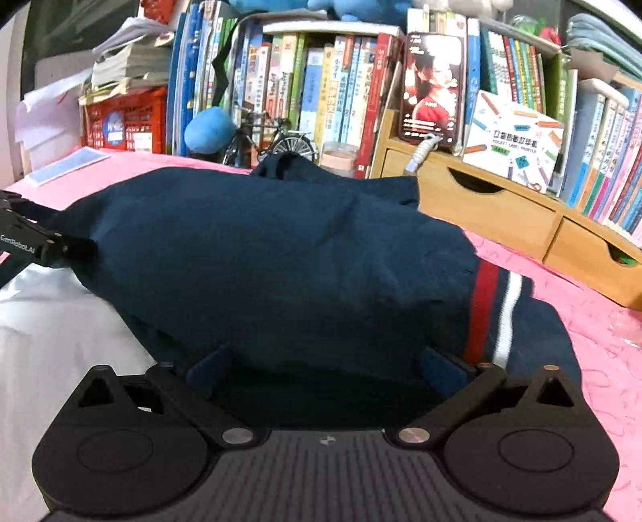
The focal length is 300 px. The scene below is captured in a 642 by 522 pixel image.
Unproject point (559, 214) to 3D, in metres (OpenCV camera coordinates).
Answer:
(0.283, -0.078, 0.283)

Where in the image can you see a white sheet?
(56, 333)

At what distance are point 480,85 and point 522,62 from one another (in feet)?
0.256

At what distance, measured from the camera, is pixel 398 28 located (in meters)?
0.271

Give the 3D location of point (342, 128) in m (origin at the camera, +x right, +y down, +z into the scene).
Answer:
(0.021, -0.206, 0.383)

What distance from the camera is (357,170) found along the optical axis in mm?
373

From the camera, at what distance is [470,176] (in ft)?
1.040

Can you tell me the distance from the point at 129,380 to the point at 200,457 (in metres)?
0.046

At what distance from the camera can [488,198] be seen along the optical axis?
0.315 m

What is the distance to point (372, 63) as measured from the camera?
318 millimetres

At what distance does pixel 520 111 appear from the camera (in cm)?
25.5

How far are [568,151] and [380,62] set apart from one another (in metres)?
0.264

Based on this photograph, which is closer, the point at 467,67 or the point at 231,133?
the point at 467,67

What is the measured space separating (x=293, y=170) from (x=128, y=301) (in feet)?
0.818

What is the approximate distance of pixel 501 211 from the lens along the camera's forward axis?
0.314 meters

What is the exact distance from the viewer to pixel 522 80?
0.277 meters

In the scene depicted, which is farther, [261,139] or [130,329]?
[261,139]

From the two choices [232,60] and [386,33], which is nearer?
[386,33]
